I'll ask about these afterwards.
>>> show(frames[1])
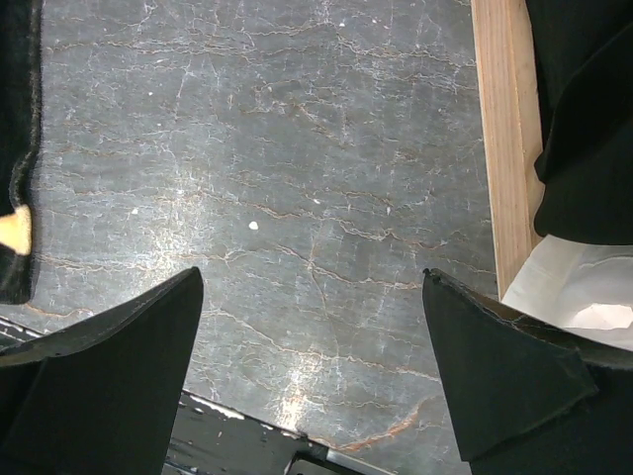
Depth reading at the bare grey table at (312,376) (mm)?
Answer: Depth: 322 mm.
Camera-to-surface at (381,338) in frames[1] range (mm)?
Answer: 322 mm.
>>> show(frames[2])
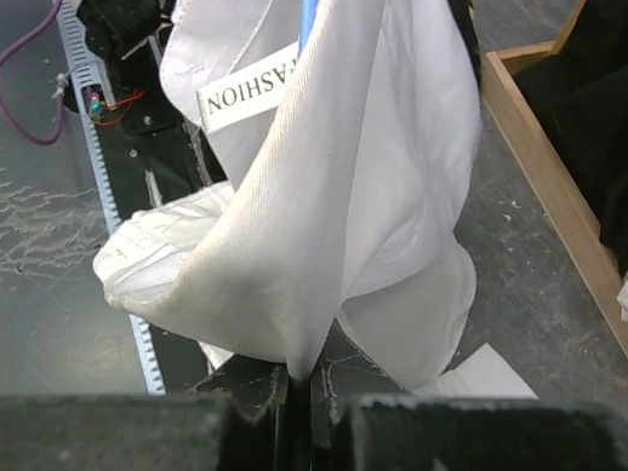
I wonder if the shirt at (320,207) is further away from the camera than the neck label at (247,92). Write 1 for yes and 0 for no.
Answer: 0
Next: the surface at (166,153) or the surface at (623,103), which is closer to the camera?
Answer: The surface at (623,103), I think.
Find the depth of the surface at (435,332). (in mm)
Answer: The surface at (435,332) sits about 528 mm away.
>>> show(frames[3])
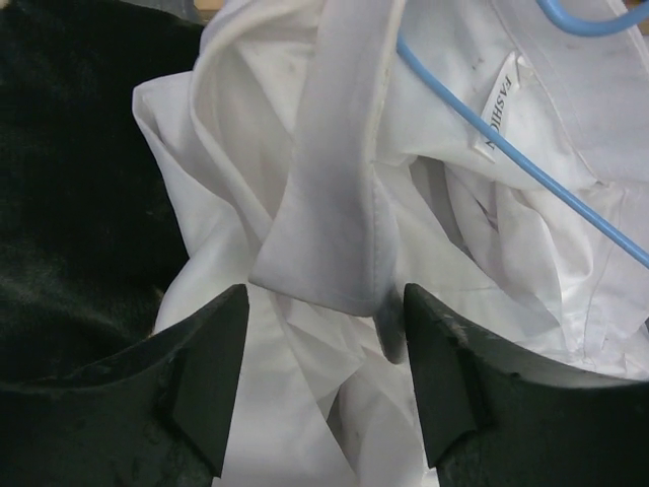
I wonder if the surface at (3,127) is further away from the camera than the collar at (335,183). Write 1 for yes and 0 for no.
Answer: 1
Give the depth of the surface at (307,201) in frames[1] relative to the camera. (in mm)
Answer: Approximately 317 mm.
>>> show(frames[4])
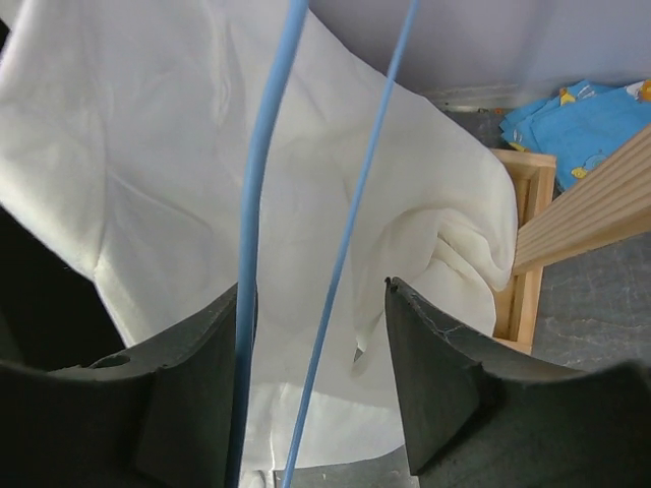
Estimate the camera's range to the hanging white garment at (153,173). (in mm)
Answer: The hanging white garment at (153,173) sits about 180 mm away.
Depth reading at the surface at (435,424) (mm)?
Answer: It's about 86 mm away.
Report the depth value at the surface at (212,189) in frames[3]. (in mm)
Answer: Depth: 173 mm.
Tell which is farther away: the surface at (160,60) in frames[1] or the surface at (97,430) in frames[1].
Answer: The surface at (160,60) in frames[1] sits farther back.
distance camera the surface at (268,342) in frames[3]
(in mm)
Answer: Somewhere near 189 mm.
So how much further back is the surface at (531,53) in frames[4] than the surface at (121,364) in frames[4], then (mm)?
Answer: Something like 393 mm.
